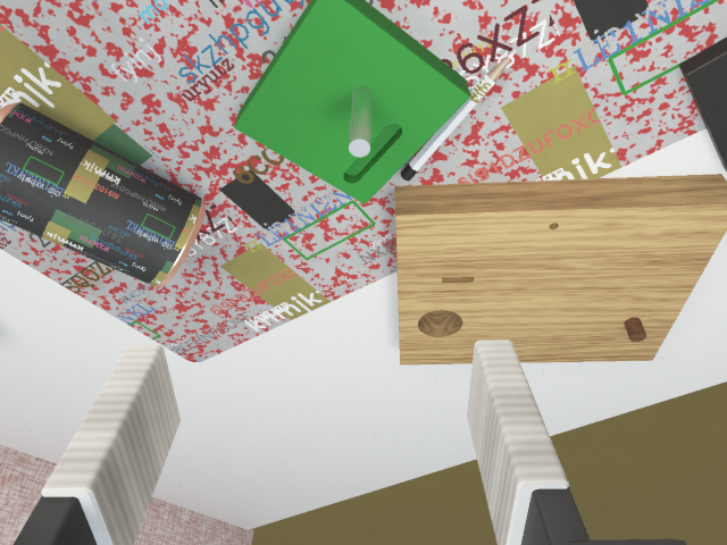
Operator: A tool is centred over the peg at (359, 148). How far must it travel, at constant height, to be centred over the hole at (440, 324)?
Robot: 199 mm.
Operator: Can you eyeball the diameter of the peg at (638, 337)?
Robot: 12 mm.
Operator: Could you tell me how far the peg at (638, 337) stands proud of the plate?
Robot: 14 mm.
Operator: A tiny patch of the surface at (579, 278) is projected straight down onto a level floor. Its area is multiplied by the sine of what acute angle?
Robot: 90 degrees.
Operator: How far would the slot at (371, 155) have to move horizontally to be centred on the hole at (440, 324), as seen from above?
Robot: 160 mm.
